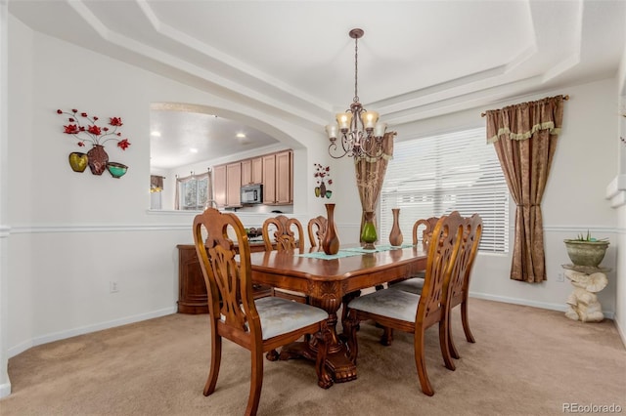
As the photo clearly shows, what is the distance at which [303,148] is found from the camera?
197 inches

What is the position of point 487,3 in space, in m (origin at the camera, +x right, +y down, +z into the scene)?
(1.33, -1.57, 2.35)

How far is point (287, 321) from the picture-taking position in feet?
5.22

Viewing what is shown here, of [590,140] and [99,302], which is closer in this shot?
[99,302]

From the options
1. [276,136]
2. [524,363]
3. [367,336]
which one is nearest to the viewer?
[524,363]

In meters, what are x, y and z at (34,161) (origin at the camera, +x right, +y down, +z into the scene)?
(-2.18, -0.36, 2.41)

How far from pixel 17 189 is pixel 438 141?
4590 mm

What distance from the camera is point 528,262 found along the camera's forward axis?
3490mm

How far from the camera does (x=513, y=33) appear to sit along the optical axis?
2.72 metres

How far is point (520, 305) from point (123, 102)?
4759 mm

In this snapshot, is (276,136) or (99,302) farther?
(276,136)

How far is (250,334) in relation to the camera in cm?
145

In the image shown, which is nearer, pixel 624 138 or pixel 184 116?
pixel 624 138

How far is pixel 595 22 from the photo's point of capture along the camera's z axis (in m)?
2.29

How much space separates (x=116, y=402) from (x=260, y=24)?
9.34 ft

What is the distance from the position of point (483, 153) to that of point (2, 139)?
4.58 m

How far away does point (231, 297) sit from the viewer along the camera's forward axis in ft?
5.04

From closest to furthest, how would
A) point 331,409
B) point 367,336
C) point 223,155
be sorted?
point 331,409 < point 367,336 < point 223,155

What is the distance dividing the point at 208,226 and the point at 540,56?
3.41 meters

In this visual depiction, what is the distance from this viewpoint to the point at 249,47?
296cm

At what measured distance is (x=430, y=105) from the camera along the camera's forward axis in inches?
162

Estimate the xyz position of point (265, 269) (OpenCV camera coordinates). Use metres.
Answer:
(-0.27, 0.34, 1.72)

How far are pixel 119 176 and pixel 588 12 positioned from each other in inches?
155
